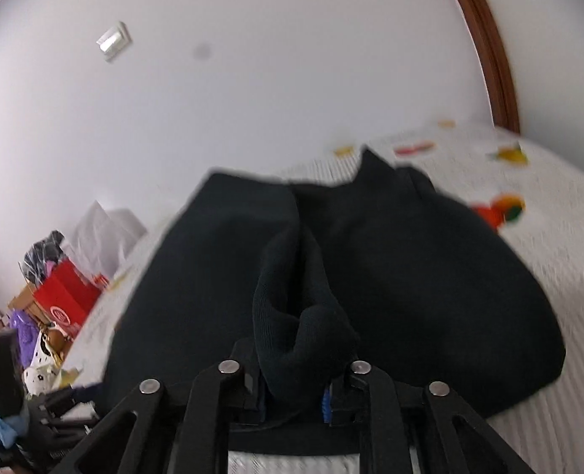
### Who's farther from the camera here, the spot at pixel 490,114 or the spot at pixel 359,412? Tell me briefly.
The spot at pixel 490,114 is further away.

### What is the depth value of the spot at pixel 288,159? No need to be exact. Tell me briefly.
Approximately 58 centimetres.

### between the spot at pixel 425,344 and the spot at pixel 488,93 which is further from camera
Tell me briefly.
The spot at pixel 488,93 is the farther one.

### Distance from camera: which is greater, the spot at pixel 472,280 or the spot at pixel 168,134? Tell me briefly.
The spot at pixel 168,134 is farther.

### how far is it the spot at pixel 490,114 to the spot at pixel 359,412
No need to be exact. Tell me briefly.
73 centimetres

